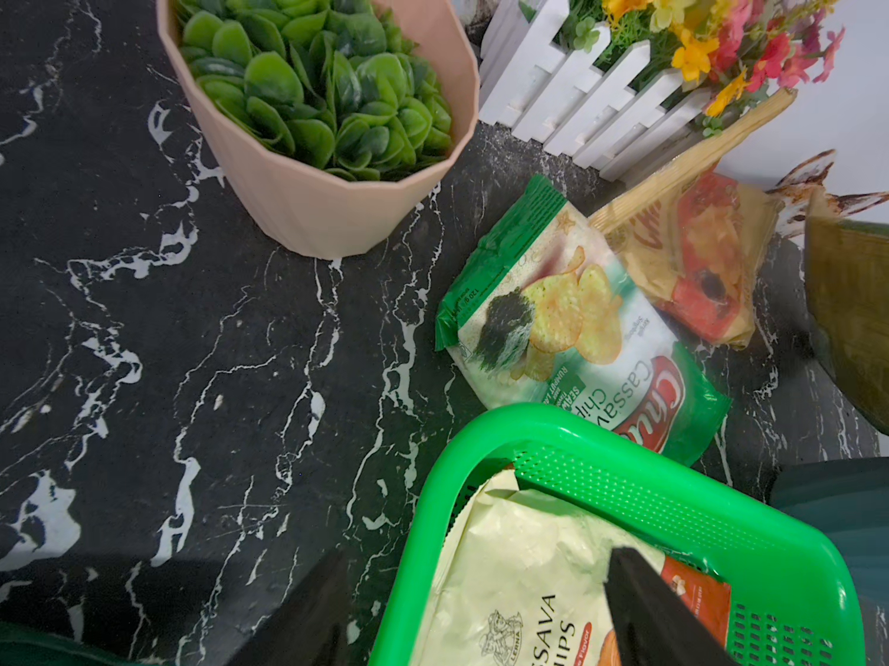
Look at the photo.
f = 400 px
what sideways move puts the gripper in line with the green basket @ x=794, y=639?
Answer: It comes to 25.3 cm to the right.
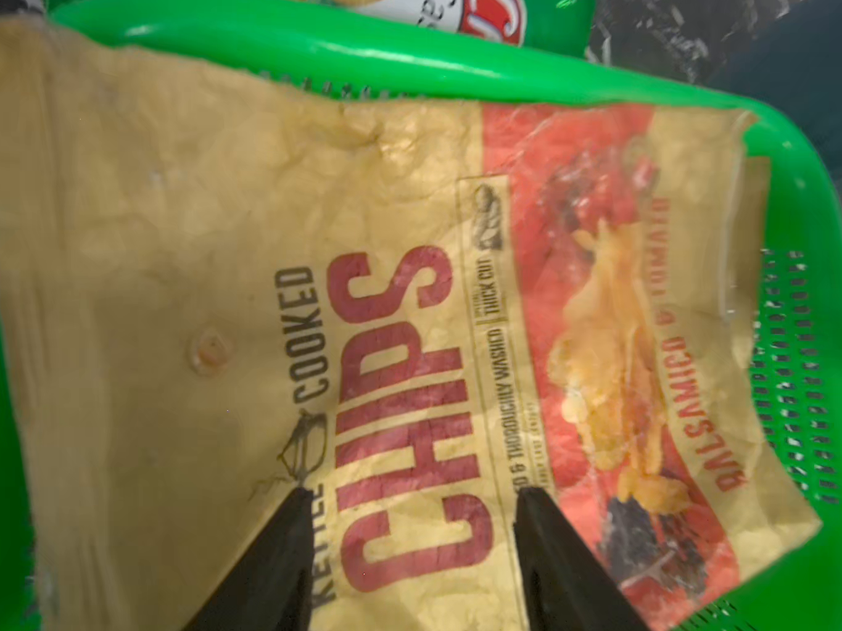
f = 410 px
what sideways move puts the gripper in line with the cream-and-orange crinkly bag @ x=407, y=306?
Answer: It comes to 0.5 cm to the left.
